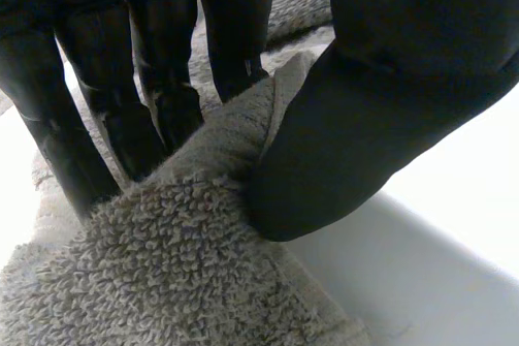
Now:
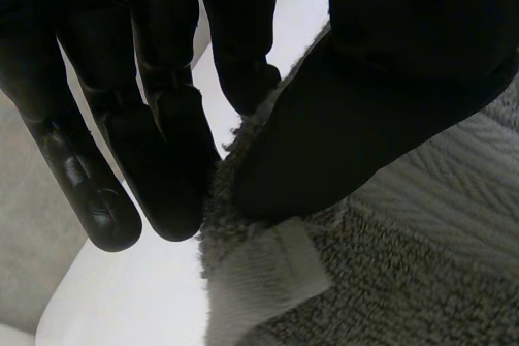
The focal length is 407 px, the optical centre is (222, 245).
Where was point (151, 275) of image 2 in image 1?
out of view
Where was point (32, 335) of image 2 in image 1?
out of view
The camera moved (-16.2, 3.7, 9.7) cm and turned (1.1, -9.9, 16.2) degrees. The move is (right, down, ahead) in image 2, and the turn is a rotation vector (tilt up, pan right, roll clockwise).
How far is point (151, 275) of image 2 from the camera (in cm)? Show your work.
In image 1: out of view, so can't triangulate
Estimated depth ≈ 47.6 cm
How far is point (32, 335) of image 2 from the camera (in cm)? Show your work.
In image 1: out of view, so can't triangulate
Estimated depth ≈ 63.5 cm
